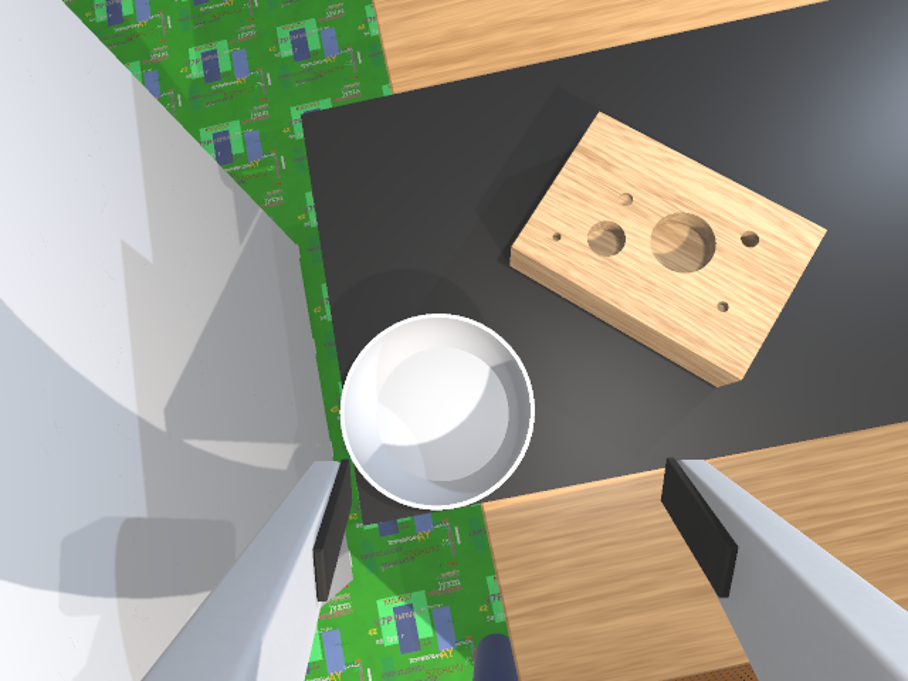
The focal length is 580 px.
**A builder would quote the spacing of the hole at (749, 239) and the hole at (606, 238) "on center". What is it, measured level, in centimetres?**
10

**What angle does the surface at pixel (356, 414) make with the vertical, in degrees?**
17

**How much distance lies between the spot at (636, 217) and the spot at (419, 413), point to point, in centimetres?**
22

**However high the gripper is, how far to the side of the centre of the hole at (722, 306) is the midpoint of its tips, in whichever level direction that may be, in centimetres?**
19

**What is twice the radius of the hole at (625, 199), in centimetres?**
1

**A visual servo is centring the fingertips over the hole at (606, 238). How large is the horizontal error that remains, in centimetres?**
18

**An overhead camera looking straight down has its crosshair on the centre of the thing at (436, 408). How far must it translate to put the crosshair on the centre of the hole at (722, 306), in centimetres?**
22

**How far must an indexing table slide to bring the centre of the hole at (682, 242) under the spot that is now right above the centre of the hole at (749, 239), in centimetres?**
5

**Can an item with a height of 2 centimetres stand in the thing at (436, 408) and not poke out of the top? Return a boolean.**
true

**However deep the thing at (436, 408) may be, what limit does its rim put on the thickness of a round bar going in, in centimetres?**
13

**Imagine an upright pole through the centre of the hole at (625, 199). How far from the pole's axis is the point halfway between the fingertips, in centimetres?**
21

